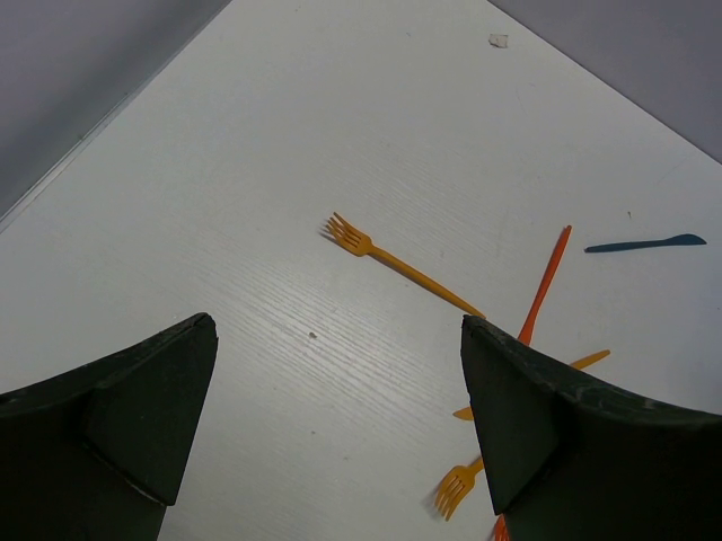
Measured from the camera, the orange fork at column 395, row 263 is 420 millimeters away.
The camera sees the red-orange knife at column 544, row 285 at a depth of 457 millimeters.
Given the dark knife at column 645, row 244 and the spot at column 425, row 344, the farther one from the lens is the dark knife at column 645, row 244.
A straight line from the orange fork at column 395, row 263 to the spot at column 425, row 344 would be 80 millimeters long.
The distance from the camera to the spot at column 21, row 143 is 364 millimeters.
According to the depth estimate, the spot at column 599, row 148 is 538 millimeters from the camera.
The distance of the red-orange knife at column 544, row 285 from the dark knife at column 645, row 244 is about 162 millimeters.
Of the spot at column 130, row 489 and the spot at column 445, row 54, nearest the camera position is the spot at column 130, row 489.
